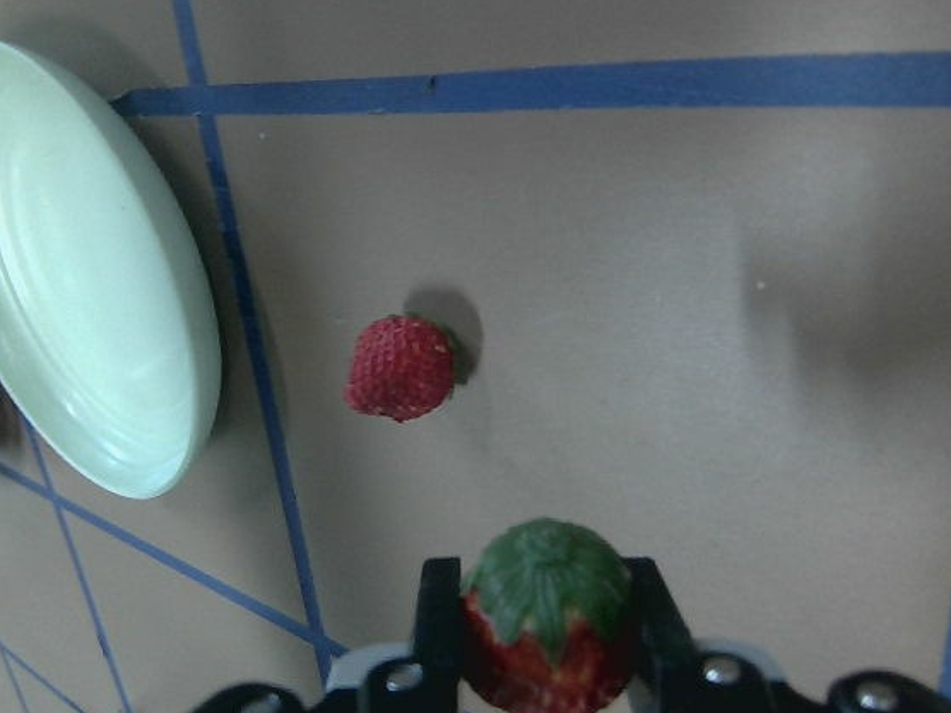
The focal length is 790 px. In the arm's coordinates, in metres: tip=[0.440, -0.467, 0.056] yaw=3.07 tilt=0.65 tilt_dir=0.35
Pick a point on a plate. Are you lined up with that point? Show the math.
Plate: at (69, 252)
Going straight down, the gripper lands at: (668, 467)
Gap right in the image ≈ -0.278 m
Gap up in the image ≈ 0.022 m
Image right, in the arm's axes = (cos(yaw), sin(yaw)) = (cos(3.07), sin(3.07)) = (-0.997, 0.072)
Image up, in the arm's axes = (-sin(yaw), cos(yaw)) = (-0.072, -0.997)
Move = gap right × image right + gap up × image up = -0.278 × (-0.997, 0.072) + 0.022 × (-0.072, -0.997) = (0.276, -0.042) m
Target = tip + move = (0.440, -0.467) + (0.276, -0.042) = (0.716, -0.509) m
Length of the move = √(0.276² + (-0.042)²) = 0.279 m
Lined up (within 0.02 m)? 0.279 ≥ 0.02, so no
